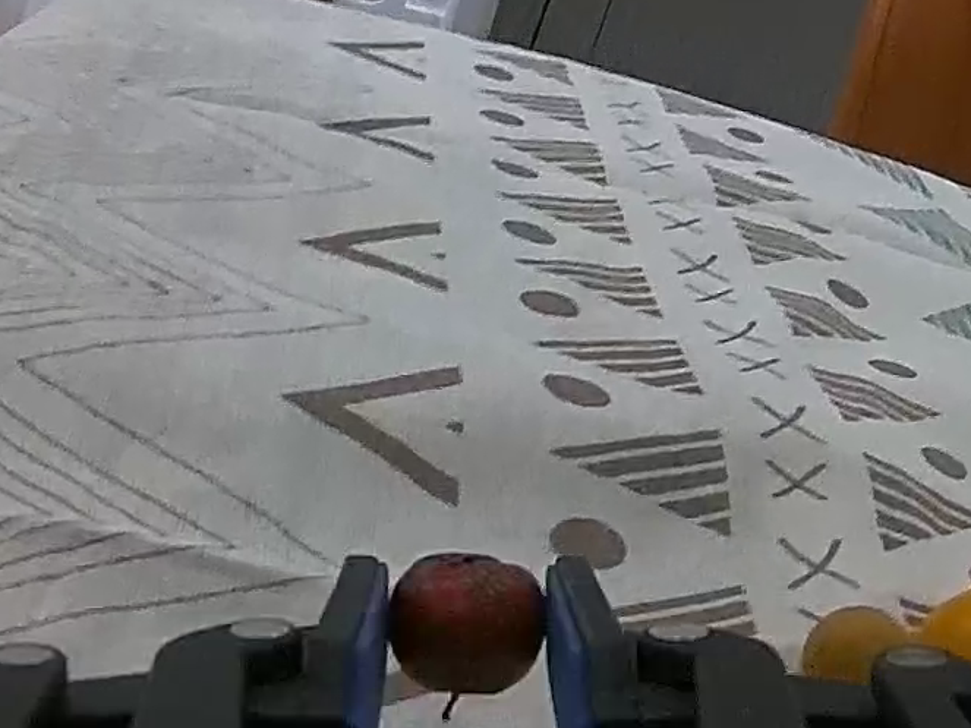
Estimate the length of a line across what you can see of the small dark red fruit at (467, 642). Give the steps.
Physical size ≈ 1.8 cm
Opposite edges: (467, 554), (467, 695)
Size in pixels = 695 − 554 = 141 px
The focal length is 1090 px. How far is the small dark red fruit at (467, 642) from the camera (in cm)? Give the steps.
Depth = focal length × physical size ÷ size in pixels = 1090 × 1.8 ÷ 141 = 13.9 cm
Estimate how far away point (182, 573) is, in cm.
20.7
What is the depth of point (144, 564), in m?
0.206
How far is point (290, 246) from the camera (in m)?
0.319
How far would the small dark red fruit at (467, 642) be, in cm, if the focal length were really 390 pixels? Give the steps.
Depth = focal length × physical size ÷ size in pixels = 390 × 1.8 ÷ 141 = 5.0 cm
